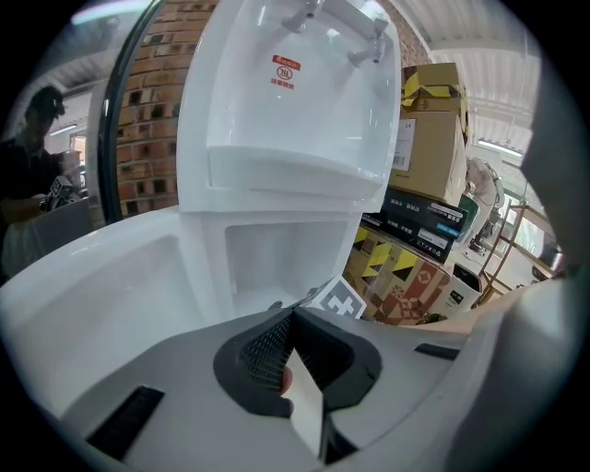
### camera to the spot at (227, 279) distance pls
Approximately 0.184 m.

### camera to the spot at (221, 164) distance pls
Approximately 0.097 m.

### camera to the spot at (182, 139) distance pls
Approximately 0.080 m.

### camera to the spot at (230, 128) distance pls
Approximately 0.112 m.

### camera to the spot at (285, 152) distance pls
Approximately 0.098 m.

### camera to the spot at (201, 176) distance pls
Approximately 0.098 m.

